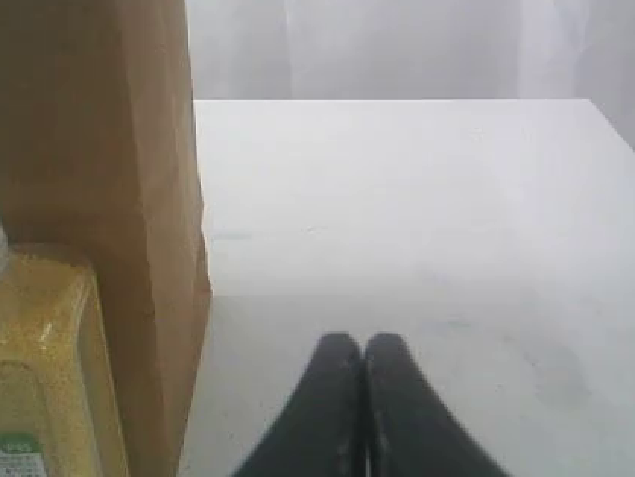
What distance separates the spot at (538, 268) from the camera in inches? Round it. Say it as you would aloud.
Nineteen inches.
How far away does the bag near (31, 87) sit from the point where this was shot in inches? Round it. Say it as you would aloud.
Ten inches.
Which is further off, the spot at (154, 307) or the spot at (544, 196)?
The spot at (544, 196).
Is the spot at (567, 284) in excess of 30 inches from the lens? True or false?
False.
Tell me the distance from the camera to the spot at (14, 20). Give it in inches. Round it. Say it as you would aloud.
Nine inches.
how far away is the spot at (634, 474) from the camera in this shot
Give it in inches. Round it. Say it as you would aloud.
Thirteen inches.
